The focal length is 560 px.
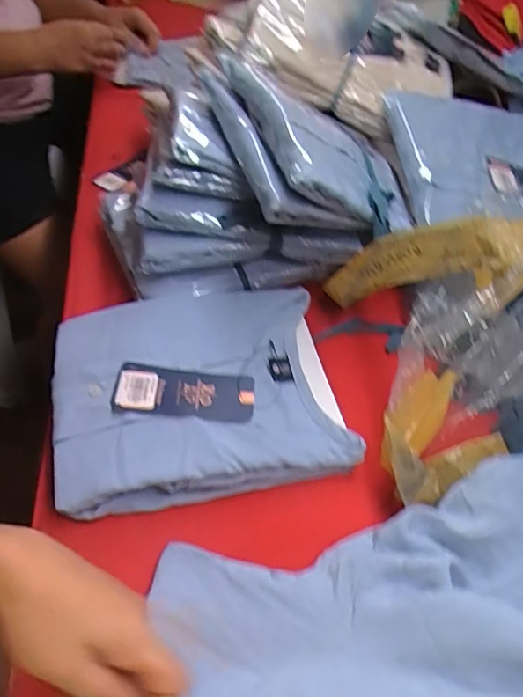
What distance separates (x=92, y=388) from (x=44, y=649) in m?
0.24

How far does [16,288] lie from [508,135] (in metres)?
0.99

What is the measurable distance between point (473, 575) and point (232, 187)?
1.317 feet

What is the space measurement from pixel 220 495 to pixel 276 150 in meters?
0.30

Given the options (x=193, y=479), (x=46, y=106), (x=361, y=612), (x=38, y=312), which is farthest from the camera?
(x=38, y=312)

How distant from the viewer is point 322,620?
0.38 m

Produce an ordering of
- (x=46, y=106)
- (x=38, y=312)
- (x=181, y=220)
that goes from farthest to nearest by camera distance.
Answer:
(x=38, y=312) → (x=46, y=106) → (x=181, y=220)

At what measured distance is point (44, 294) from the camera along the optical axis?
119.2 cm

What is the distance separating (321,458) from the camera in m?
0.48

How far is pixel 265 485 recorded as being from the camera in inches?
18.48

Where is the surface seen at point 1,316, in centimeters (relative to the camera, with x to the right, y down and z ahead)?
(-61.0, -7.5, 131.3)

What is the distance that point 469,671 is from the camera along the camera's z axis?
363 millimetres

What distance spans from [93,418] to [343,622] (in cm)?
25.2

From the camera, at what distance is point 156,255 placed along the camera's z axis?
56.0cm

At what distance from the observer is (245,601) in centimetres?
39.9

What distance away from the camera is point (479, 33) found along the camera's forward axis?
1029mm

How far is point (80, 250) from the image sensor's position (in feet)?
2.34

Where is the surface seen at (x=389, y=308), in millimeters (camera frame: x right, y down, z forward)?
(141, -44, 615)

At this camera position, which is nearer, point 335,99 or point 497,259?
point 497,259

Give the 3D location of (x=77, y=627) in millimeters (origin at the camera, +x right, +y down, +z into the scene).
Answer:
(-93, 141, 284)

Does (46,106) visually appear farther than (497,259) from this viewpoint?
Yes

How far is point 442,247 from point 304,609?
1.011 feet
